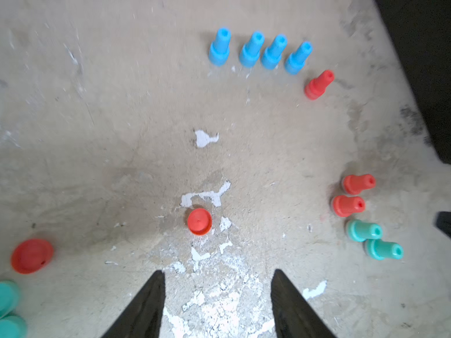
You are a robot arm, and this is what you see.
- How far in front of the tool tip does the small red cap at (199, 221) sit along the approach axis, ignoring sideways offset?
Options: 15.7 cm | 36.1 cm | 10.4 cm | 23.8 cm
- 10.4 cm
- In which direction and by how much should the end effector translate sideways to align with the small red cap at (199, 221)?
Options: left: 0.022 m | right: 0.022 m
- left: 0.022 m
